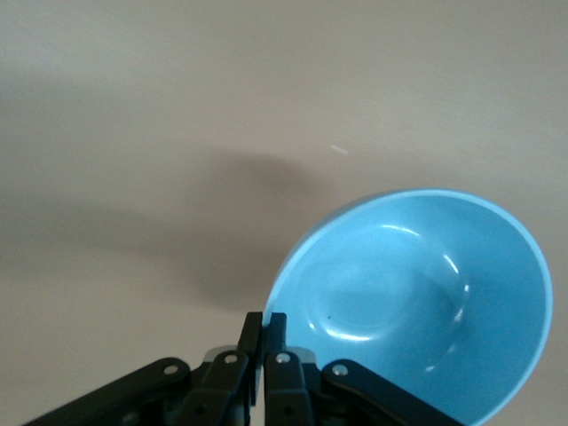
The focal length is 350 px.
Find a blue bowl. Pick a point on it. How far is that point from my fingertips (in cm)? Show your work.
Where the fingertips would meet: pixel (265, 346), depth ~ 16.4 cm
Blue bowl: pixel (422, 286), depth ~ 18.6 cm
Forward = object depth - fingertip depth = 18.6 - 16.4 = 2.2 cm
Right of the fingertips ~ 8.4 cm
Down from the fingertips ~ -2.5 cm
Straight-line distance = sqrt(forward**2 + right**2 + down**2) = sqrt(2.2**2 + 8.4**2 + (-2.5)**2) = 9.0 cm
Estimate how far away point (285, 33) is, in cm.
23.3
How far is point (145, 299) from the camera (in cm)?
27.8
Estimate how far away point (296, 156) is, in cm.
25.8
